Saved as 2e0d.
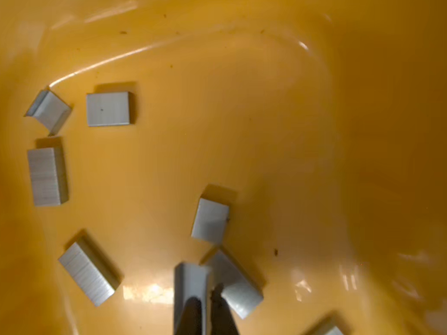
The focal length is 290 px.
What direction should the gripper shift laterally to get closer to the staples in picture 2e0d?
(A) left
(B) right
A
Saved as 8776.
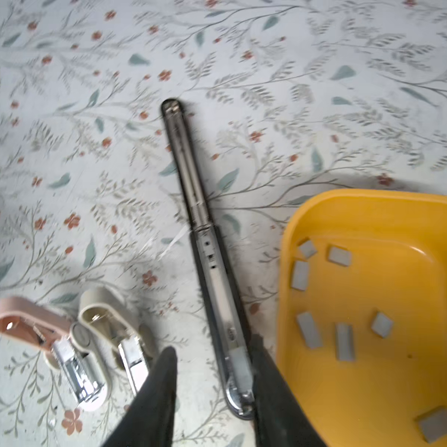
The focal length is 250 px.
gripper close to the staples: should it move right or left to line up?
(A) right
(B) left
A
